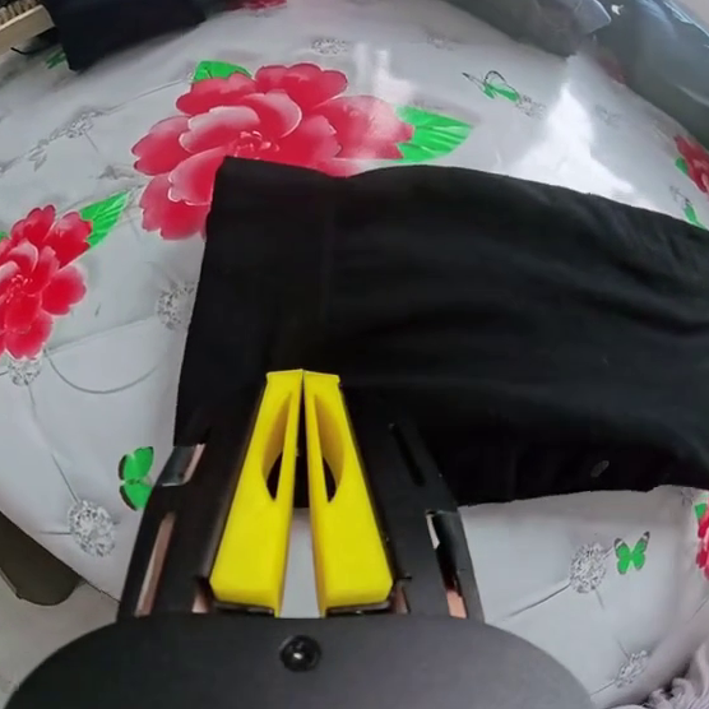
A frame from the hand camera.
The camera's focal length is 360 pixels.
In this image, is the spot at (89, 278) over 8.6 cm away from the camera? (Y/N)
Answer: Y.
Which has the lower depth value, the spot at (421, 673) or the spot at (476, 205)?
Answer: The spot at (421, 673).
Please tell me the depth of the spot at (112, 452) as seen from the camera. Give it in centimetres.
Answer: 15.8 cm.
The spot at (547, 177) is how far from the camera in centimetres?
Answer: 23.5 cm.
